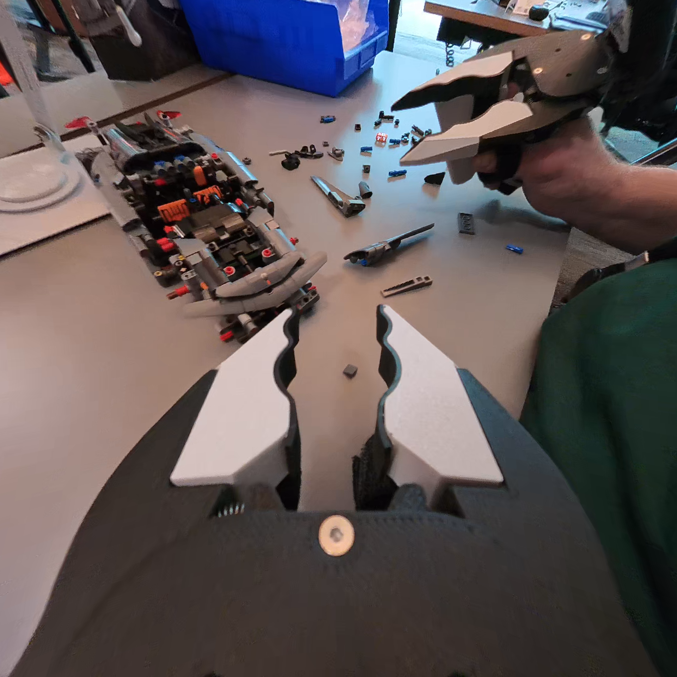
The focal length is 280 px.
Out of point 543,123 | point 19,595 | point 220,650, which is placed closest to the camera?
point 220,650

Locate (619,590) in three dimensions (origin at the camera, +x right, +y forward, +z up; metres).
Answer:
(0.123, 0.124, -0.110)

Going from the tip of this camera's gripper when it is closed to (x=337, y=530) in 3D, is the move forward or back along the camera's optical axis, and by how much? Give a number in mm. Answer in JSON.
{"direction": "back", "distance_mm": 100}

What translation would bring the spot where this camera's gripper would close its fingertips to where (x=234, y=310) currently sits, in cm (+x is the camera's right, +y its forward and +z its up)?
(-7.2, 4.6, 0.4)

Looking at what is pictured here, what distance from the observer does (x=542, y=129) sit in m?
0.218

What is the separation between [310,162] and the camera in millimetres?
361

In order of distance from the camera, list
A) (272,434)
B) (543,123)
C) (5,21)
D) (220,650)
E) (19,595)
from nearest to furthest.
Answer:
1. (220,650)
2. (272,434)
3. (19,595)
4. (543,123)
5. (5,21)

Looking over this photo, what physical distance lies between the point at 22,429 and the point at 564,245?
479 millimetres

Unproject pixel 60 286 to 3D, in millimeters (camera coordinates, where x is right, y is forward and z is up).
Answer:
(-232, 238, 44)

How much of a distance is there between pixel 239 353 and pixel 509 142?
0.275 meters

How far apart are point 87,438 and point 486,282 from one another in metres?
0.329

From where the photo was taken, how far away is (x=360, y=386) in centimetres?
20.5

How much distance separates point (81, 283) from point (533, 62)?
0.413 meters

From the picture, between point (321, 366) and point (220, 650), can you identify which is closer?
point (220, 650)

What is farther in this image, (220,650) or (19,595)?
(19,595)

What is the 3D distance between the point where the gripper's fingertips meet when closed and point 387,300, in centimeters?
10.8

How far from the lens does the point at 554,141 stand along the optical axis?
24.7cm

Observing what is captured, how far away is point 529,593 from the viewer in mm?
43

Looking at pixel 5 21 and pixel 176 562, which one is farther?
pixel 5 21

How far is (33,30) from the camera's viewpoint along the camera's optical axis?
8.799ft

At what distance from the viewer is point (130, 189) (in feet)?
0.764

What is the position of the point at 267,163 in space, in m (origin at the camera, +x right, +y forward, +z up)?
(-0.089, 0.356, 0.220)

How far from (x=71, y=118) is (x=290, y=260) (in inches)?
17.58

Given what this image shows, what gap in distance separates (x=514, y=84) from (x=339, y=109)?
28.8 centimetres

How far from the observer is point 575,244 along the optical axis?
4.814 feet

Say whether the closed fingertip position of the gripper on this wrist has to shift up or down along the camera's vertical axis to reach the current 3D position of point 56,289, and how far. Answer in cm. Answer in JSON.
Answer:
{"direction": "up", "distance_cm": 2.5}

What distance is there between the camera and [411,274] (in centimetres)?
26.8
